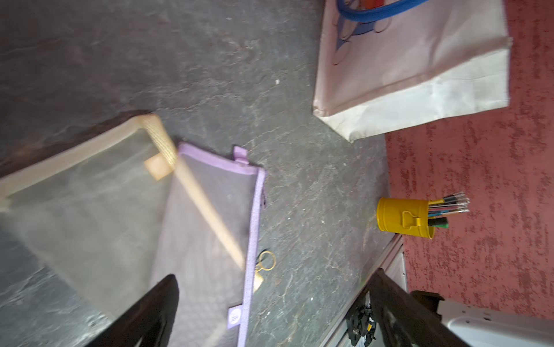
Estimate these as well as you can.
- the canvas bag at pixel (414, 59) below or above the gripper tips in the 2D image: Above
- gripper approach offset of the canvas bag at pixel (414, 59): 23.0 cm
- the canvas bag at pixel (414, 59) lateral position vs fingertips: Right by 18.5 cm
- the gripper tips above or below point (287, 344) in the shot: Above
